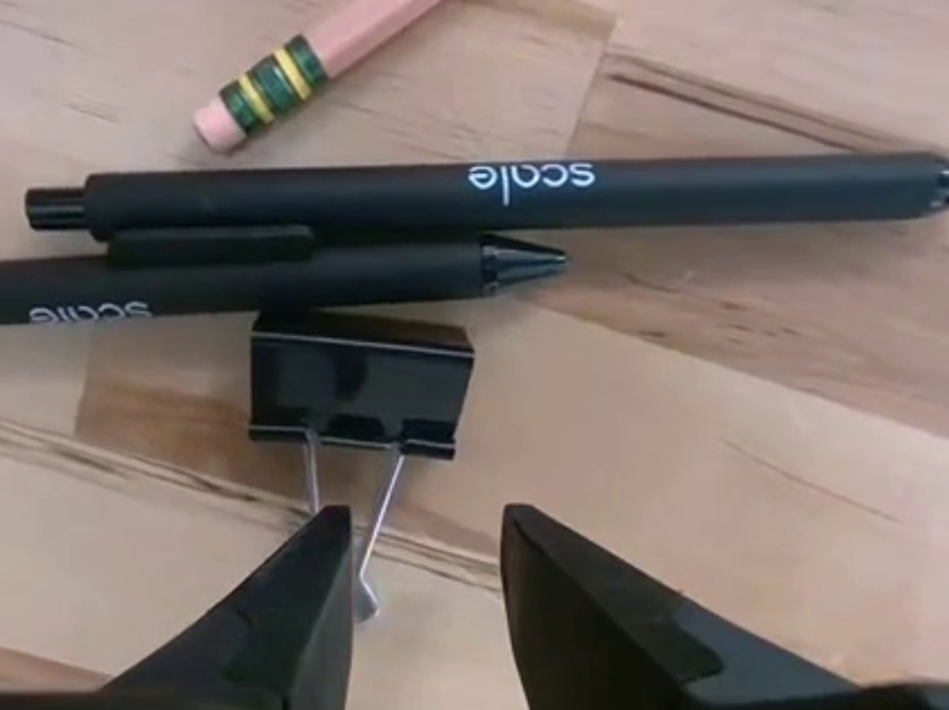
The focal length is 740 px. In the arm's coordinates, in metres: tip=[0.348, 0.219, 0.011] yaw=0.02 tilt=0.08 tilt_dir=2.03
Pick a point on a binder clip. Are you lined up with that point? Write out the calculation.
Binder clip: at (357, 375)
Spot straight below the gripper: (433, 486)
Error right in the image ≈ -0.013 m
Error up in the image ≈ 0.022 m
Image right, in the arm's axes = (cos(yaw), sin(yaw)) = (cos(0.02), sin(0.02)) = (1.000, 0.020)
Image up, in the arm's axes = (-sin(yaw), cos(yaw)) = (-0.020, 1.000)
Move = error right * image right + error up * image up = -0.013 * (1.000, 0.020) + 0.022 * (-0.020, 1.000) = (-0.013, 0.022) m
New position = tip + move = (0.348, 0.219) + (-0.013, 0.022) = (0.335, 0.241) m
Length of the move = sqrt((-0.013)^2 + 0.022^2) = 0.026 m
Lined up (within 0.02 m)? 0.026 >= 0.02, so no
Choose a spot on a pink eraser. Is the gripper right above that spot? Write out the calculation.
Pink eraser: at (215, 125)
Spot straight below the gripper: (433, 486)
Error right in the image ≈ -0.033 m
Error up in the image ≈ 0.058 m
Image right, in the arm's axes = (cos(yaw), sin(yaw)) = (cos(0.02), sin(0.02)) = (1.000, 0.020)
Image up, in the arm's axes = (-sin(yaw), cos(yaw)) = (-0.020, 1.000)
Move = error right * image right + error up * image up = -0.033 * (1.000, 0.020) + 0.058 * (-0.020, 1.000) = (-0.034, 0.057) m
New position = tip + move = (0.348, 0.219) + (-0.034, 0.057) = (0.314, 0.276) m
Length of the move = sqrt((-0.034)^2 + 0.057^2) = 0.066 m
Lined up (within 0.02 m)? 0.066 >= 0.02, so no
